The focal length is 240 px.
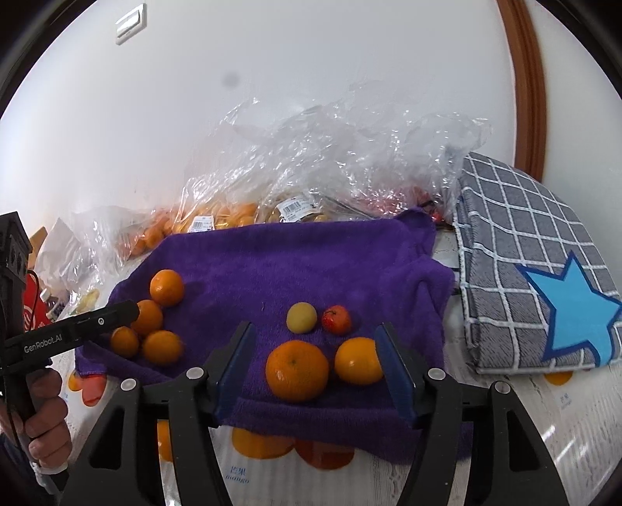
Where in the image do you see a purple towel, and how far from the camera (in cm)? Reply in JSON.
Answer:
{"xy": [295, 261], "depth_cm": 27.1}

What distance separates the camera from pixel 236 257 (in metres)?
0.291

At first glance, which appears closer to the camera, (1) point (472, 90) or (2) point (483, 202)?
(2) point (483, 202)

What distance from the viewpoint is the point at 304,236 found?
27.5 cm

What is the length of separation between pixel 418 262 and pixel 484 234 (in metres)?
0.095

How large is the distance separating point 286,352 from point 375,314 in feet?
0.283

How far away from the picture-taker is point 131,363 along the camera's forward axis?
0.450ft

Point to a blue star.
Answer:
(543, 288)

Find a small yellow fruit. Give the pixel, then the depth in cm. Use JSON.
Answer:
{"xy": [301, 316], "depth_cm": 18.3}

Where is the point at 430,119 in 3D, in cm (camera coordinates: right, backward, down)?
(13.1, -21.3, -16.4)

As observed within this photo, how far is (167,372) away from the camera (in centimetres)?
16.6

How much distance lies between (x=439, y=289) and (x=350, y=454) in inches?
5.17

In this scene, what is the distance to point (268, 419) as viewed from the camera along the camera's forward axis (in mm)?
113

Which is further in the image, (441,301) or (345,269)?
(345,269)

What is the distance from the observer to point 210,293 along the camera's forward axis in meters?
0.246

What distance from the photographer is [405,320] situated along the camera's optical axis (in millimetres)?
171

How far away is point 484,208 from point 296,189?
24.7cm

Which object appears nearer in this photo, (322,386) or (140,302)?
(322,386)

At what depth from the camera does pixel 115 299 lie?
211 mm

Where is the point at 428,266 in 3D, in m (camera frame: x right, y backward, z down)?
(0.090, -0.174, 0.002)

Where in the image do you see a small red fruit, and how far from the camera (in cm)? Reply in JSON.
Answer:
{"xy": [336, 320], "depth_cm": 17.7}
